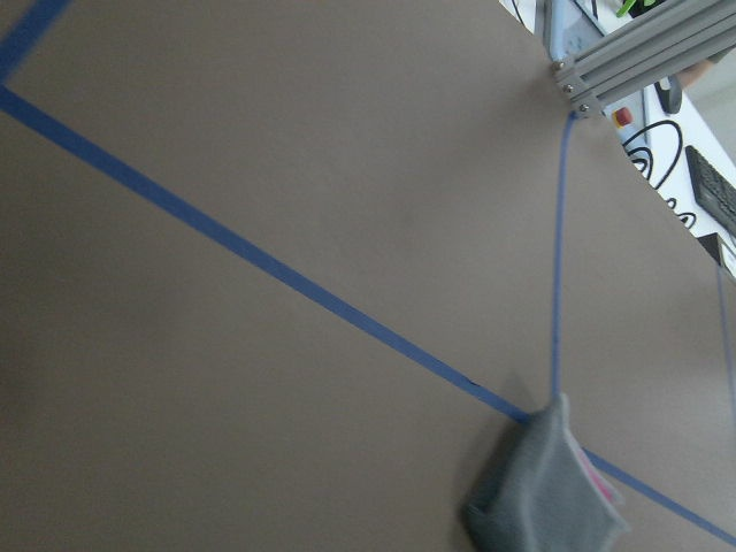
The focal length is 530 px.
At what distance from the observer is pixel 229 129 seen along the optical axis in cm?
30.4

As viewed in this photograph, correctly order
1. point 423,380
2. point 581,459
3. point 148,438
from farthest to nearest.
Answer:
point 581,459
point 423,380
point 148,438

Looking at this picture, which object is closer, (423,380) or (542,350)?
(423,380)

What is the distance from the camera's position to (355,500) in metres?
0.28

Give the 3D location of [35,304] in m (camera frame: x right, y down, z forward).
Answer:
(-0.139, 0.011, 0.223)

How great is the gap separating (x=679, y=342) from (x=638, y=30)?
0.30m

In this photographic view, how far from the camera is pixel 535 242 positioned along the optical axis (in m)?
0.42

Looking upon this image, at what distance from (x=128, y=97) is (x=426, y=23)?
269mm

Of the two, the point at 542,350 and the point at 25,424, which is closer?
the point at 25,424

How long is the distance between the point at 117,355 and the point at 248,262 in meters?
0.09

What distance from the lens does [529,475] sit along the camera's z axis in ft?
1.10

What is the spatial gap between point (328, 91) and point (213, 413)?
0.722ft

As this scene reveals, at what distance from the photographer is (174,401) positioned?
0.25m

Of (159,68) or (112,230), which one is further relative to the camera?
(159,68)

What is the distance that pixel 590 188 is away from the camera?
48.9 cm

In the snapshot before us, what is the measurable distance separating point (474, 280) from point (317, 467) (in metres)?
0.17

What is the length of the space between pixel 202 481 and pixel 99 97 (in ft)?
0.62

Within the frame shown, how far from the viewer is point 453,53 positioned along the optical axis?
17.69 inches

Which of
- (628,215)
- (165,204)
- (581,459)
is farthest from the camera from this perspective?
(628,215)

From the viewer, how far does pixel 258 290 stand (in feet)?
0.96

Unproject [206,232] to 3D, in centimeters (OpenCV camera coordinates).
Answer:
(-8.5, -2.4, 28.0)

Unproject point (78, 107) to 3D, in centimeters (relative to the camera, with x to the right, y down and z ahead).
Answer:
(-13.8, -8.2, 25.4)

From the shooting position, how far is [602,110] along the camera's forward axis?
53.4 cm
